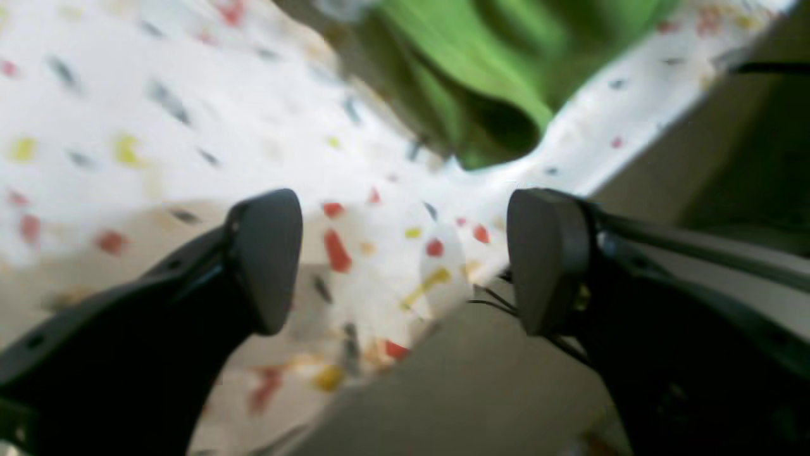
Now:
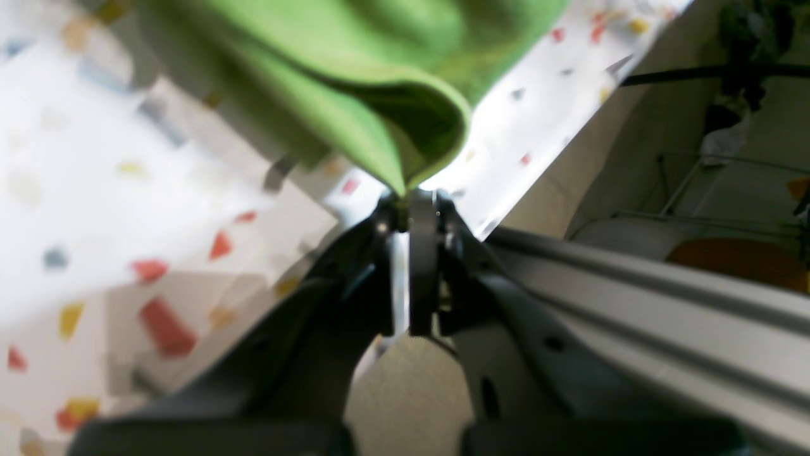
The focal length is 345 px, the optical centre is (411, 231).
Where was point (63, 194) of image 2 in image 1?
[287, 152]
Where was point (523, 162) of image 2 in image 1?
[614, 146]
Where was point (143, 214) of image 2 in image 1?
[328, 169]
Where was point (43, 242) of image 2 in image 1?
[273, 183]
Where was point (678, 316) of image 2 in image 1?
[759, 296]
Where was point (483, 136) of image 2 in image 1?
[579, 121]
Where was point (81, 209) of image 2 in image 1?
[295, 163]
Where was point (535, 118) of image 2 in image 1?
[631, 106]
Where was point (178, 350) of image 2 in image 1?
[338, 266]
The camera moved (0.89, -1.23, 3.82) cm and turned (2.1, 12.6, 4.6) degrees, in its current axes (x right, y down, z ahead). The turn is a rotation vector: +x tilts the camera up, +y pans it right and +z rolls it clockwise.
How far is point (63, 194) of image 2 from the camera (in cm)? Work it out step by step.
Same point in image 1: (287, 152)
Lens distortion: small
Without the rotation = (287, 152) rotated by (-2.1, -12.6, -4.6) degrees = (187, 171)
Shift in x = 187 - 63 = 124 px
Pixels from centre = 187 - 411 = -224 px
Depth = (focal length · move right - pixels from centre · move ahead) / shift = (345 · 0.89 - (-224) · 3.82) / 124 = (307.05 - (-855.68)) / 124 = 1162.73 / 124 = 9.4 cm
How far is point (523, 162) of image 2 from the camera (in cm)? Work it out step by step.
Same point in image 1: (614, 146)
Lens distortion: small
Without the rotation = (614, 146) rotated by (-2.1, -12.6, -4.6) degrees = (515, 155)
Shift in x = 515 - 523 = -8 px, too small to triangulate
Depth by eye ≈ 16.9 cm
